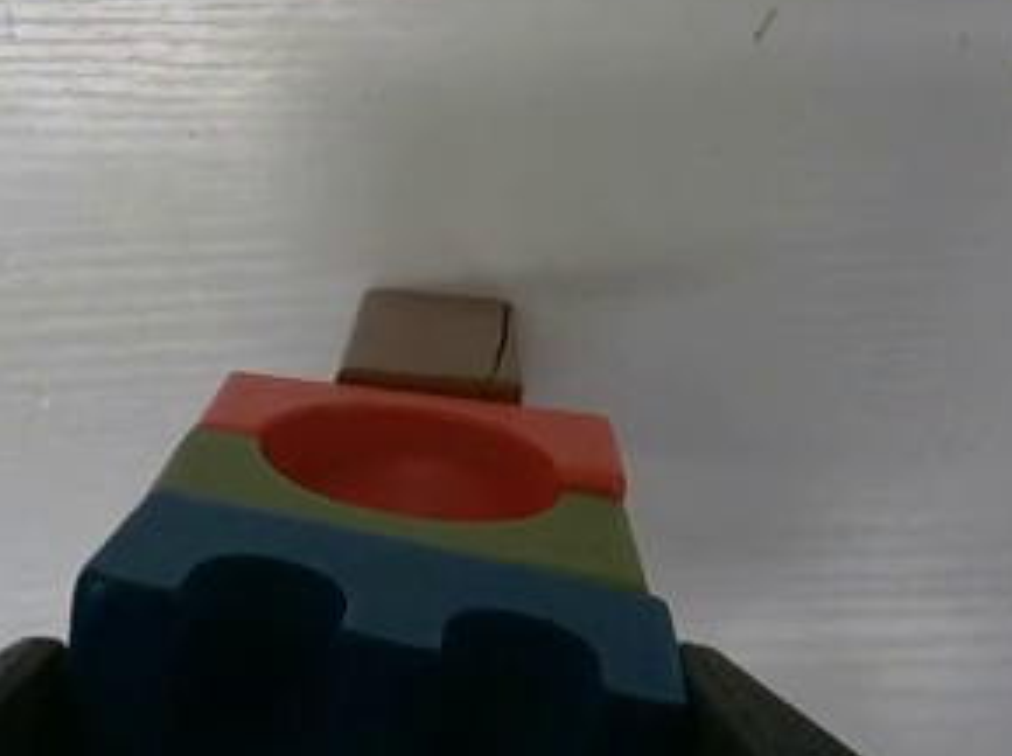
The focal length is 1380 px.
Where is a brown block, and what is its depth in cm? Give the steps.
Position in the image: (421, 341)
Edge pixels: (353, 333), (516, 352)
Size in pixels = √((516 − 353)² + (352 − 333)²) = 164 px
Physical size ≈ 2.8 cm
Distance from the camera = focal length × physical size / size in pixels = 1380 × 2.8 / 164 = 23.6 cm
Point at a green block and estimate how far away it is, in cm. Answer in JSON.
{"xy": [583, 540], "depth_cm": 15.9}
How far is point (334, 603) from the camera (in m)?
0.135
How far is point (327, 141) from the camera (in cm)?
25.7
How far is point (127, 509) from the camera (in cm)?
28.5
